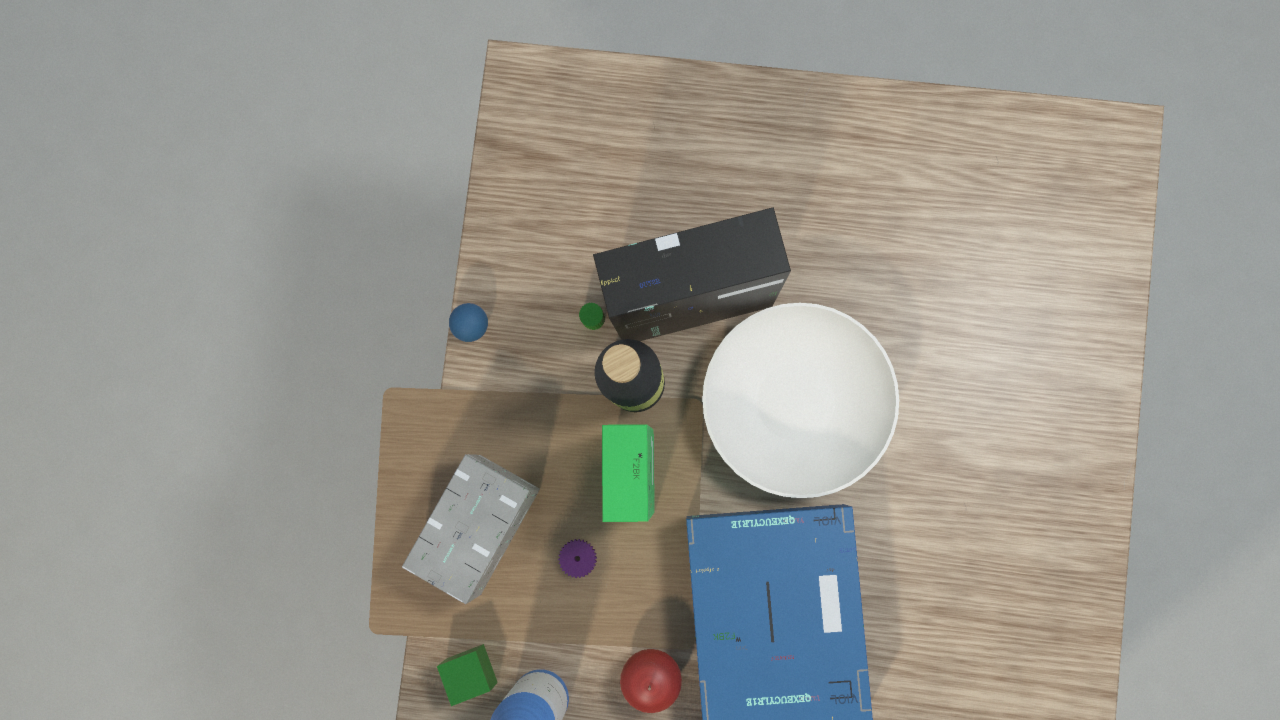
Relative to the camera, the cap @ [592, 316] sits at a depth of 108.6 cm.
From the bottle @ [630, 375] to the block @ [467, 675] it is 37.8 cm.
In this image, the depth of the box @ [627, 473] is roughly 93.1 cm.
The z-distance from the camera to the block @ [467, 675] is 104.7 cm.
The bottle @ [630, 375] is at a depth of 87.3 cm.
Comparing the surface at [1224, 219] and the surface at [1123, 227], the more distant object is the surface at [1224, 219].
